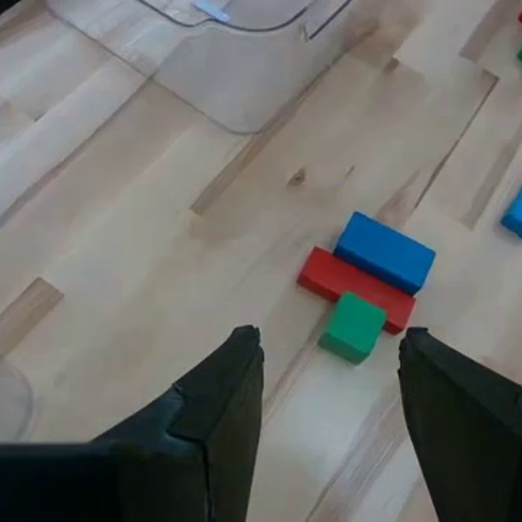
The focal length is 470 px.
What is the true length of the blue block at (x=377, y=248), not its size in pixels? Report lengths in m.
0.058 m or so.
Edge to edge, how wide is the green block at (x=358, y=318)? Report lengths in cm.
About 2.9 cm, judging by the image.
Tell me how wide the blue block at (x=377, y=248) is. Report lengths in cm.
Maybe 3.3 cm.
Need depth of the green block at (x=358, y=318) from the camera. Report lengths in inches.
11.0 in from the camera.
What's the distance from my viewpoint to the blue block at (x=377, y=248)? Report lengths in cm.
Looks like 29.9 cm.
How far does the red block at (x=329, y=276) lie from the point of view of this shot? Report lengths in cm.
Roughly 30.2 cm.
